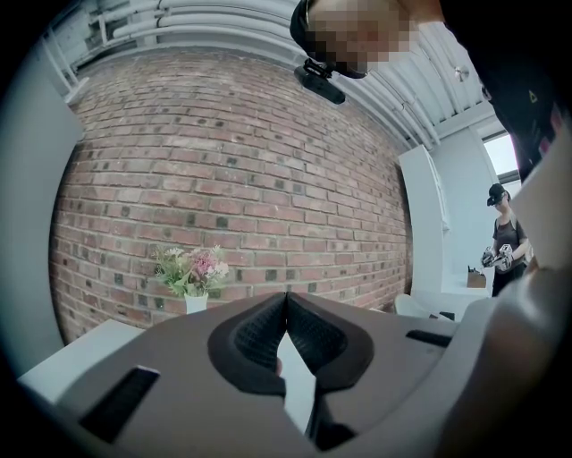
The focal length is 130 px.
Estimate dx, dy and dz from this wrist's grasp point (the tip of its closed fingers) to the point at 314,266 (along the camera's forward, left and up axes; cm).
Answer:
(44.9, -11.5, -11.8)

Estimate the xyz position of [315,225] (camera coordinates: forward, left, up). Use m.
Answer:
(0.588, -0.131, 0.002)

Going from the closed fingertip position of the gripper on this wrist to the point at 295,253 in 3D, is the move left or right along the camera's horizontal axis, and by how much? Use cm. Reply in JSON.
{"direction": "right", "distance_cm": 3.2}

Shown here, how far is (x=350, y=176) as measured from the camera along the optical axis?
73.6 cm

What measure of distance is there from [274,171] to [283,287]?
0.48 m

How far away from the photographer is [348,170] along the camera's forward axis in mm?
737

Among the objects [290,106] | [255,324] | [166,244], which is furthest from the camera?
[290,106]

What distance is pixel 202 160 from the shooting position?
1.440 ft

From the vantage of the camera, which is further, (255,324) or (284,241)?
(284,241)

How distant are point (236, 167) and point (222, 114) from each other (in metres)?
0.31

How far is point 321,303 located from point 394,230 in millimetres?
1143

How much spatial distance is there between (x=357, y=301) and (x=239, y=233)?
709 millimetres

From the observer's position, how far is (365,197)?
76.5 centimetres

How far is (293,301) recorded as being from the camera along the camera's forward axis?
0.09m

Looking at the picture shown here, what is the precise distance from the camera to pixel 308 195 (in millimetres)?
596

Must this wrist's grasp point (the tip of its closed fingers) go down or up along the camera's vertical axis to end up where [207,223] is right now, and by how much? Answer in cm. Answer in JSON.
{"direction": "up", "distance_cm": 6.4}

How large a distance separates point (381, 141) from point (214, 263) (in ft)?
5.33

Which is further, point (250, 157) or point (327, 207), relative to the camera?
point (327, 207)

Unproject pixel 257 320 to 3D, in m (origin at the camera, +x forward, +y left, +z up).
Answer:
(0.066, 0.015, -0.053)

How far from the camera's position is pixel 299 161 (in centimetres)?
60.5

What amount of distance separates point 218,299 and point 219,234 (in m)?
0.22

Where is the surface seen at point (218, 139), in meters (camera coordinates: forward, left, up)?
(0.471, 0.278, 0.363)

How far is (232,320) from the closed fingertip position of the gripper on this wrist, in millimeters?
63

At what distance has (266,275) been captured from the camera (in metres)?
0.48

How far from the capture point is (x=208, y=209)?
43.1cm

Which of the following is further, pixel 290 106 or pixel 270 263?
pixel 290 106

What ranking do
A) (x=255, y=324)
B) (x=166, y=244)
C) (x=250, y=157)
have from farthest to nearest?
1. (x=250, y=157)
2. (x=166, y=244)
3. (x=255, y=324)
